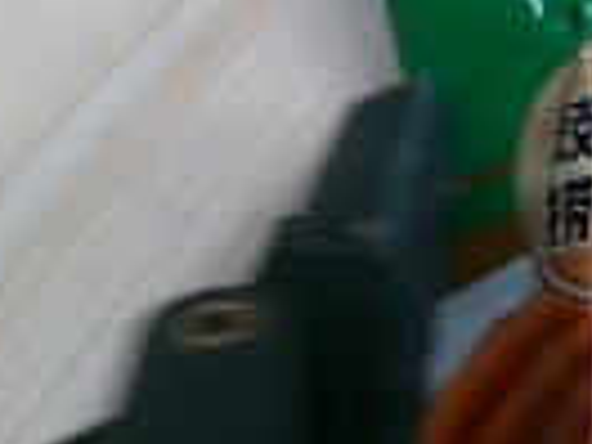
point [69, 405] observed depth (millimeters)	113
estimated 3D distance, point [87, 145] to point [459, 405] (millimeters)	59
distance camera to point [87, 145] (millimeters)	122
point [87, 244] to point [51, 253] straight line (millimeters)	4
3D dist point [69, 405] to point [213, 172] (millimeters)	29
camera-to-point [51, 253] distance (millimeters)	119
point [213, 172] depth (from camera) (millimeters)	118
